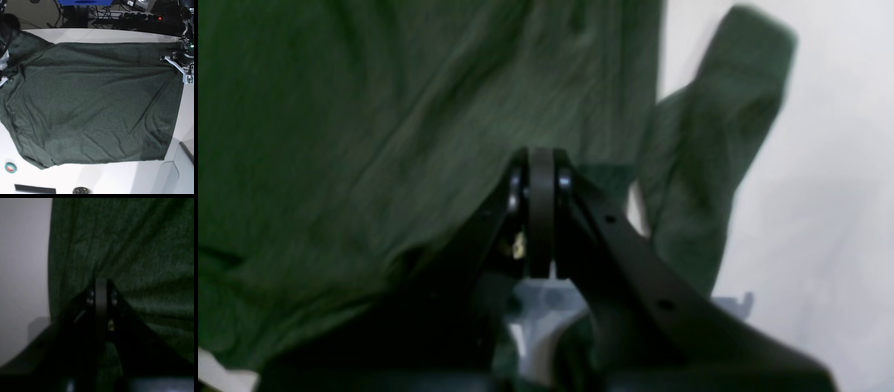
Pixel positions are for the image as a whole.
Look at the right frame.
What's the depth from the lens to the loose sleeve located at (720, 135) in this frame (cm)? 12.9
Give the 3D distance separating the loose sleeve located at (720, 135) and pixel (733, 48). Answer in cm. 3.6
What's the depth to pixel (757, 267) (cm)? 14.8
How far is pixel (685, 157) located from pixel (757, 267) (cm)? 6.9
